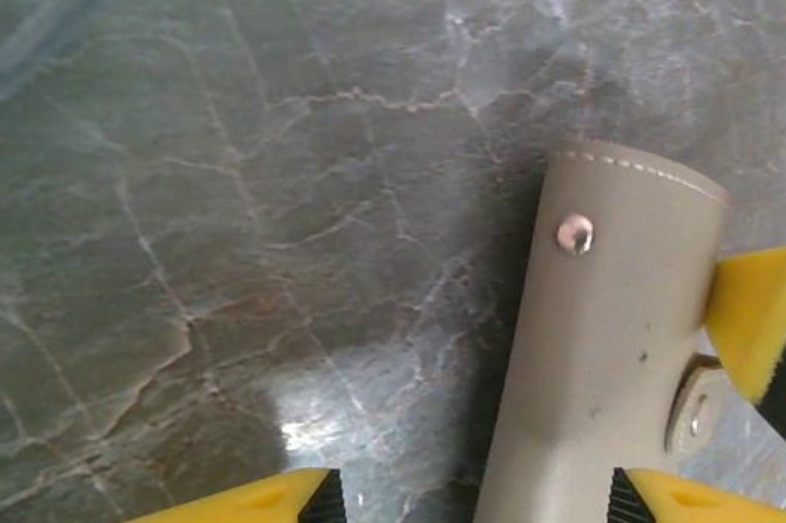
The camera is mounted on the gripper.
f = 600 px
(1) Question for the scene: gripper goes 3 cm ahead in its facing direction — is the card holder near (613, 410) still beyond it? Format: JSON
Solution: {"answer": false}
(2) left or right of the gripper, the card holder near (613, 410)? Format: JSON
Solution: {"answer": "right"}
